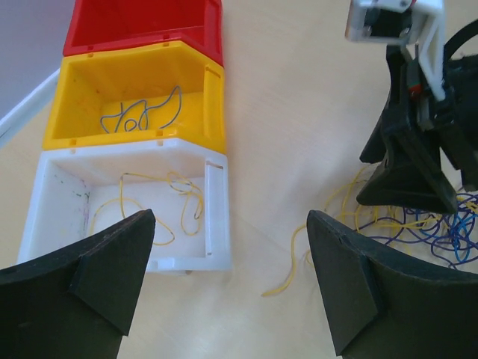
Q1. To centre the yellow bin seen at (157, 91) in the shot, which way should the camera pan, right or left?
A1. left

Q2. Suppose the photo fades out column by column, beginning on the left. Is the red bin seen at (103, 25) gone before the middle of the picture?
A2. yes

